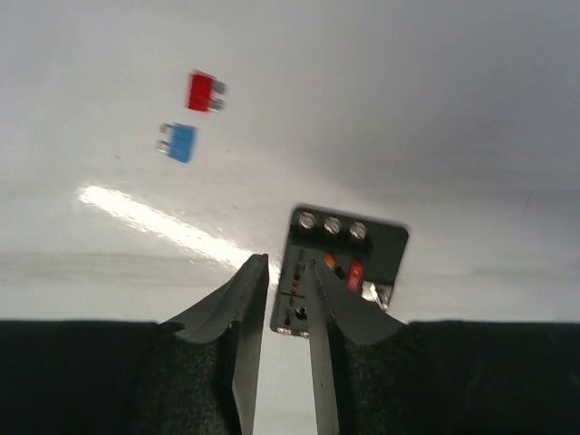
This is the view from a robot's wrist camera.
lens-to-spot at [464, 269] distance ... 219 millimetres
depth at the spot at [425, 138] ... 197 millimetres
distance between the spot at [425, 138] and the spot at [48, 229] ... 238 millimetres
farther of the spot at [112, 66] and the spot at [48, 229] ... the spot at [48, 229]
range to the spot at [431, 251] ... 217 millimetres
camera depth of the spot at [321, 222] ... 210 millimetres
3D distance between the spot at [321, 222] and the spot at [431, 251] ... 71 millimetres
